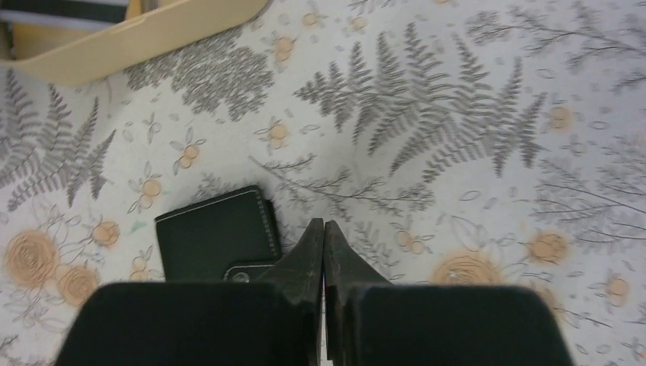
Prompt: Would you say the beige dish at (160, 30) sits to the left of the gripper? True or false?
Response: true

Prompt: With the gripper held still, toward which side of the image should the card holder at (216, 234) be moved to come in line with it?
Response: right

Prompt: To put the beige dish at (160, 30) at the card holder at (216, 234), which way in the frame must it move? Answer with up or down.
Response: down

